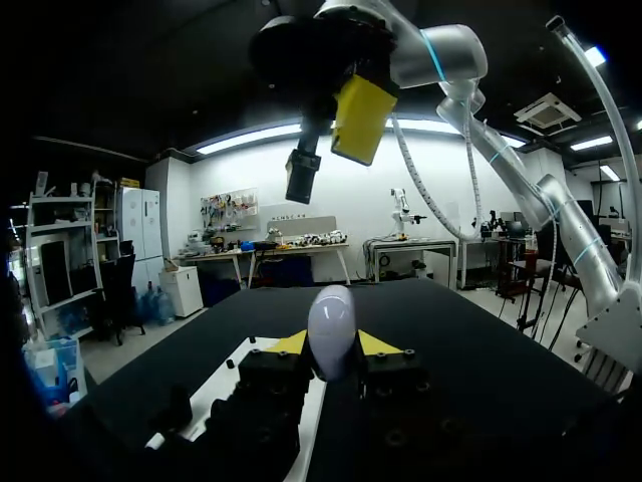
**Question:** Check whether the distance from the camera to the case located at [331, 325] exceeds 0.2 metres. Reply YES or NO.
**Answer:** NO

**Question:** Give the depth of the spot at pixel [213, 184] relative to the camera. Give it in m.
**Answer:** The spot at pixel [213, 184] appears at a camera distance of 3.15 metres.

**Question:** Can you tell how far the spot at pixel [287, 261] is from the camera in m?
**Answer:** In this image, the depth of the spot at pixel [287, 261] is roughly 2.84 metres.

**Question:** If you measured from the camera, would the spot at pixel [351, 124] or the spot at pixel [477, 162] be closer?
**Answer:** Out of the spot at pixel [351, 124] and the spot at pixel [477, 162], closest to the camera is the spot at pixel [351, 124].

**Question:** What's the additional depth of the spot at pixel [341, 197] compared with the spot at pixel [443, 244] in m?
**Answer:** Relative to the camera, the spot at pixel [341, 197] is deeper than the spot at pixel [443, 244] by 0.80 metres.

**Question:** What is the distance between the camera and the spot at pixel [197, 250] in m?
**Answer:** Along the camera's viewing axis, the spot at pixel [197, 250] is 2.81 metres out.

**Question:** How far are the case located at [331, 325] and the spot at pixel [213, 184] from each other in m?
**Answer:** The distance separating the case located at [331, 325] and the spot at pixel [213, 184] is roughly 3.94 metres.

